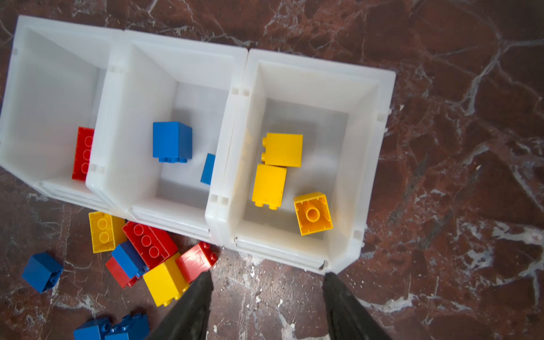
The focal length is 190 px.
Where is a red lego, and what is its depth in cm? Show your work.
Position in the image: (199, 259)
Edge pixels: (181, 272), (211, 250)
Span in the image = √((211 − 181)² + (272 − 250)²) = 37 px
True span ≈ 4.3 cm
Distance = focal length × true span ÷ span in the image = 190 × 4.3 ÷ 37 = 22.1 cm
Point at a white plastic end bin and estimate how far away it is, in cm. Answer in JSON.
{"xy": [327, 101], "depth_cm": 20.8}
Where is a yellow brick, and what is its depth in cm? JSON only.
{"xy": [108, 235], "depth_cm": 24.3}
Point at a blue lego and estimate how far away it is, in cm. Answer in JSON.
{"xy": [172, 133], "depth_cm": 21.8}
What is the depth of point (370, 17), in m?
0.23
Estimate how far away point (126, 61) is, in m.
0.18
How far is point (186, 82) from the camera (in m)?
0.25
